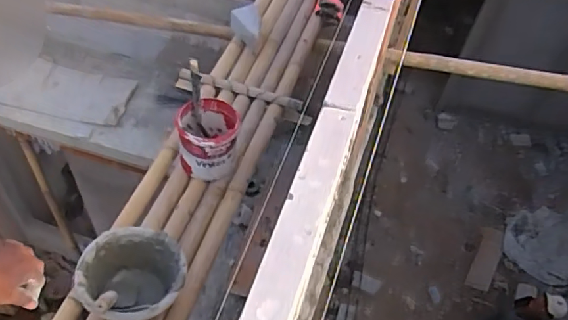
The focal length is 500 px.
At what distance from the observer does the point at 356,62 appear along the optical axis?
1.165 metres

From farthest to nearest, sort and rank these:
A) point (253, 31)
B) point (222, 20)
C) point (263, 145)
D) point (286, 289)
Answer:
point (222, 20), point (253, 31), point (263, 145), point (286, 289)

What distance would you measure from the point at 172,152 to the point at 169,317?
0.574 metres

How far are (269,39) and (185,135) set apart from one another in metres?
0.812

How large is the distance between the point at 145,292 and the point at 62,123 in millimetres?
1440

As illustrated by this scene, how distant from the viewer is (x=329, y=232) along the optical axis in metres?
1.620

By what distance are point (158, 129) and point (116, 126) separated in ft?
0.683

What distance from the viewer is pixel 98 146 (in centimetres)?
237.6

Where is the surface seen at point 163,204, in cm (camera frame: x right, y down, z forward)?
(-37.4, 13.8, 150.7)

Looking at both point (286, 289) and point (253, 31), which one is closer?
point (286, 289)

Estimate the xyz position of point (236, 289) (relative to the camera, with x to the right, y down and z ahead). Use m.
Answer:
(-0.189, 0.505, 1.897)

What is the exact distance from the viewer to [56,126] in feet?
7.883

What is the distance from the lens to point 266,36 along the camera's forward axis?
6.966ft

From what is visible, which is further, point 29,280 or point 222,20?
point 222,20

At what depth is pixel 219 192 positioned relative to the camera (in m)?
1.514

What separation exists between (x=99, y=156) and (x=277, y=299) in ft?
6.164

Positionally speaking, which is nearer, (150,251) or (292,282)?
(292,282)

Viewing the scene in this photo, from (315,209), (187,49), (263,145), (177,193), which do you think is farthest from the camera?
(187,49)

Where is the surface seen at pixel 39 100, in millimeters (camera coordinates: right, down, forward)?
(-1230, -295, 2453)

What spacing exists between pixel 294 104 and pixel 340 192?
0.340 m

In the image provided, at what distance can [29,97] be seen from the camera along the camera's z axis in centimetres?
245.4

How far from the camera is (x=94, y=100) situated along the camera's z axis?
99.53 inches

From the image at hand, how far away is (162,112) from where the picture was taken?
2539 millimetres
